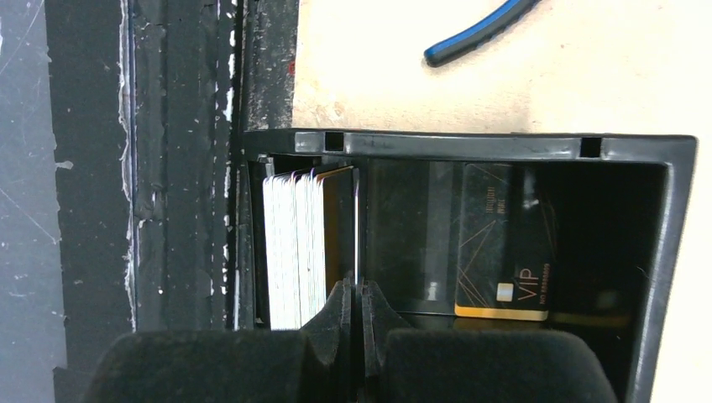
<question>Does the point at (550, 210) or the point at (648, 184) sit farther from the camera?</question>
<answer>the point at (550, 210)</answer>
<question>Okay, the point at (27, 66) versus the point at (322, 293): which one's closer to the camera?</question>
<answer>the point at (322, 293)</answer>
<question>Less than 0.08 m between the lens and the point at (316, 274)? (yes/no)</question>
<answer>no</answer>
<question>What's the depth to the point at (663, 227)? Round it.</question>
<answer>0.13 m</answer>
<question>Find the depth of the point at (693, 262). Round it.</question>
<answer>0.20 m</answer>
